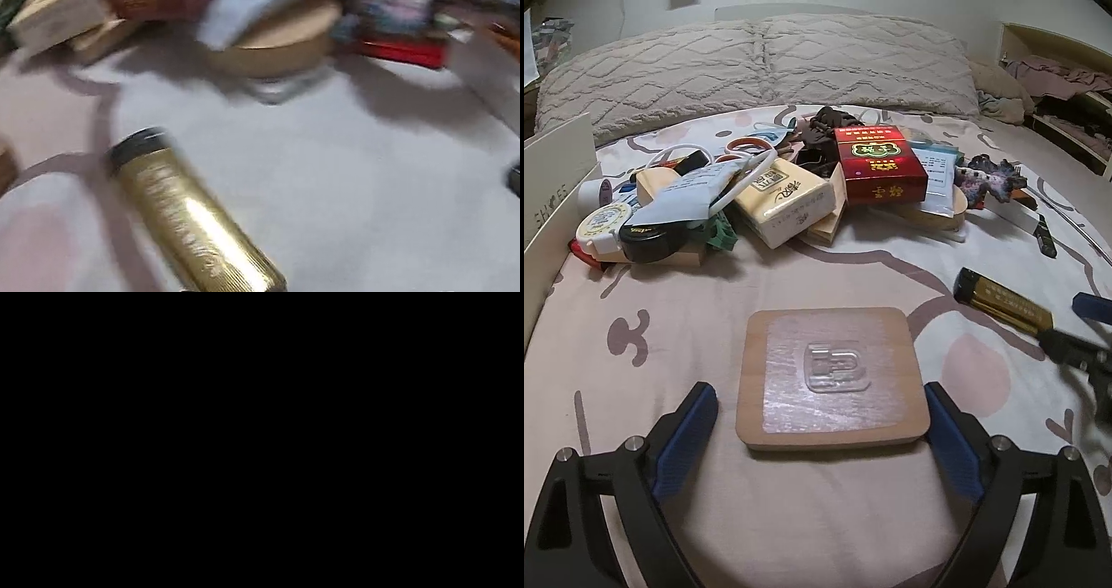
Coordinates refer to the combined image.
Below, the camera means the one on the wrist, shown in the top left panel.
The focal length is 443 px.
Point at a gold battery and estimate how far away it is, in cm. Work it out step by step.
Location: (195, 230)
Edge pixels: (160, 251), (220, 205)
Apparent span = sqrt((220 - 160)**2 + (251 - 205)**2) = 76 px
Real span ~ 2.4 cm
Distance from the camera = focal length * real span / apparent span = 443 * 2.4 / 76 = 14.0 cm
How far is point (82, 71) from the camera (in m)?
0.195
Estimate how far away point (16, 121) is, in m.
0.169
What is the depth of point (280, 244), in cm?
13.7
